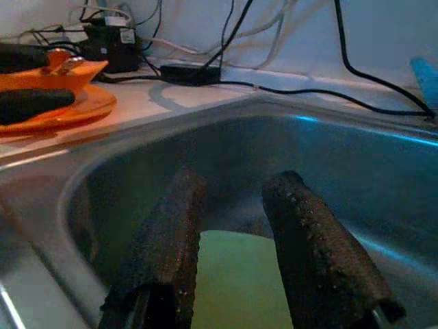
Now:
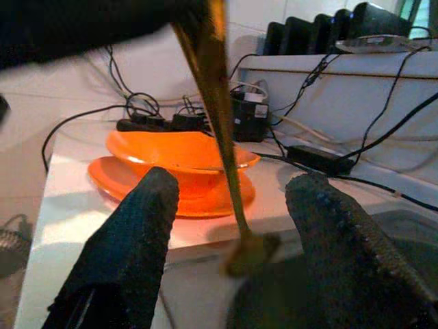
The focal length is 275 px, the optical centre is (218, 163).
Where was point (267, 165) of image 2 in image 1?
[141, 86]
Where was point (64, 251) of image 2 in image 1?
out of view
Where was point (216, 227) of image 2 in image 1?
[70, 134]
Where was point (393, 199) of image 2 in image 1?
[252, 92]
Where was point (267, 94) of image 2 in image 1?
[130, 17]
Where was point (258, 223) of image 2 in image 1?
[119, 124]
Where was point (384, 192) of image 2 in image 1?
[246, 89]
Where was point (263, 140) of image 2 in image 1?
[139, 69]
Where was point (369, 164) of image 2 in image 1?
[233, 67]
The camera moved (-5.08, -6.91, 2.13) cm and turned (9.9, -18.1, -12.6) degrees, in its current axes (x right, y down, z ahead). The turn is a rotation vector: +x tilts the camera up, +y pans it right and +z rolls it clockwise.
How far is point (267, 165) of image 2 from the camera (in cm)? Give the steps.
In image 1: (141, 86)
Lens distortion: small
Corrected for the turn = (141, 86) rotated by (-9.9, 18.1, 12.6) degrees = (243, 132)
Parallax in y = 132 - 165 = -33 px
Pixels from centre = 132 - 163 = -31 px
Depth = (focal length · move down - pixels from centre · move ahead) / parallax = (275 · (-6.91) - (-31) · 2.13) / (-33) = (-1900.25 - (-66.03)) / (-33) = -1834.22 / (-33) = 55.6 cm
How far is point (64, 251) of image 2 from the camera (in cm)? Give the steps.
In image 1: out of view, so can't triangulate
Depth ≈ 23.3 cm
